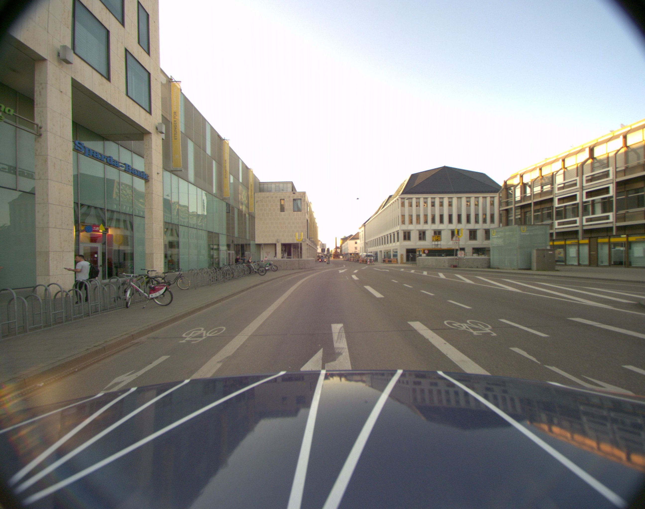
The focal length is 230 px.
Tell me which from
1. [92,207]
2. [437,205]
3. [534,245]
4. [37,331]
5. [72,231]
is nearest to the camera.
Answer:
[37,331]

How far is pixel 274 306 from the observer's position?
759 cm

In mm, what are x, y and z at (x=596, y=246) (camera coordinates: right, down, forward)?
(27568, -1089, 22920)

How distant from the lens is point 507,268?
21657 millimetres

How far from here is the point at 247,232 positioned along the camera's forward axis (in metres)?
43.8

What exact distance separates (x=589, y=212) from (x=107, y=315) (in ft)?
126

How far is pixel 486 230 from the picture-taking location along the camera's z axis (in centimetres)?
4334

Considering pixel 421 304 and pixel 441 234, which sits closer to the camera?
pixel 421 304

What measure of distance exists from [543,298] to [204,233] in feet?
90.7

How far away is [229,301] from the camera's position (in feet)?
28.5

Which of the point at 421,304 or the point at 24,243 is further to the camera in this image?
the point at 24,243

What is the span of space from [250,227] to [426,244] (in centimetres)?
3406

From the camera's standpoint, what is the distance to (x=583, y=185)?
22.9 meters

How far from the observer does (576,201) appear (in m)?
23.5

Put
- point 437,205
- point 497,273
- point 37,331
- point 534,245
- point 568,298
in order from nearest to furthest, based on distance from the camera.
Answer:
point 37,331
point 568,298
point 497,273
point 534,245
point 437,205

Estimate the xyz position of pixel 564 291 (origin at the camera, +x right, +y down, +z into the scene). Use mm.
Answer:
(9559, 1351, 8995)

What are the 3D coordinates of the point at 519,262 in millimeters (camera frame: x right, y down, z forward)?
(17559, 512, 20356)

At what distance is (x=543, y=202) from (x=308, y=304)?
116 feet

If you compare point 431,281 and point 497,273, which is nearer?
point 431,281

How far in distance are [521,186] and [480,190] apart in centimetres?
1349

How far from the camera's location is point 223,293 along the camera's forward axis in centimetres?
986

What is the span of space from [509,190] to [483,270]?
21.2 meters

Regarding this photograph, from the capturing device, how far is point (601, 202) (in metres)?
25.5
